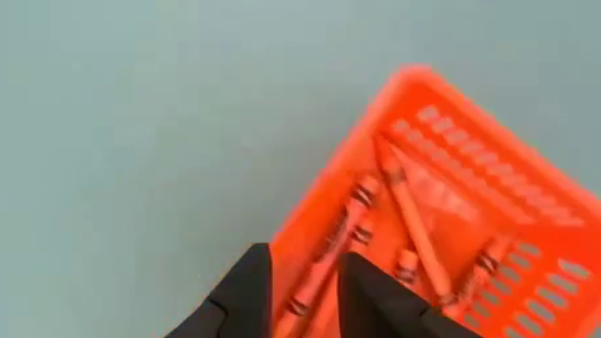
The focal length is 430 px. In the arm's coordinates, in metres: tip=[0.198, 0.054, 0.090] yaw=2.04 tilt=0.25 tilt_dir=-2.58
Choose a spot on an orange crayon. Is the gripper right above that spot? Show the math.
Orange crayon: at (327, 268)
Spot straight below the gripper: (296, 213)
Gap right in the picture: about 0.014 m
Gap up in the picture: about -0.025 m
Picture right, in the arm's axes = (cos(yaw), sin(yaw)) = (cos(2.04), sin(2.04)) = (-0.452, 0.892)
Picture up, in the arm's axes = (-sin(yaw), cos(yaw)) = (-0.892, -0.452)
Move = gap right * picture right + gap up * picture up = 0.014 * (-0.452, 0.892) + (-0.025) * (-0.892, -0.452) = (0.016, 0.024) m
Goal = tip + move = (0.198, 0.054) + (0.016, 0.024) = (0.214, 0.078) m
Distance to move = sqrt(0.016^2 + 0.024^2) = 0.029 m
Lined up (within 0.02 m)? 0.029 >= 0.02, so no
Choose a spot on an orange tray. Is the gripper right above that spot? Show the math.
Orange tray: at (461, 222)
Spot straight below the gripper: (296, 213)
Gap right in the picture: about 0.076 m
Gap up in the picture: about -0.005 m
Picture right, in the arm's axes = (cos(yaw), sin(yaw)) = (cos(2.04), sin(2.04)) = (-0.452, 0.892)
Picture up, in the arm's axes = (-sin(yaw), cos(yaw)) = (-0.892, -0.452)
Move = gap right * picture right + gap up * picture up = 0.076 * (-0.452, 0.892) + (-0.005) * (-0.892, -0.452) = (-0.030, 0.070) m
Goal = tip + move = (0.198, 0.054) + (-0.030, 0.070) = (0.168, 0.124) m
Distance to move = sqrt((-0.030)^2 + 0.070^2) = 0.076 m
Lined up (within 0.02 m)? 0.076 >= 0.02, so no
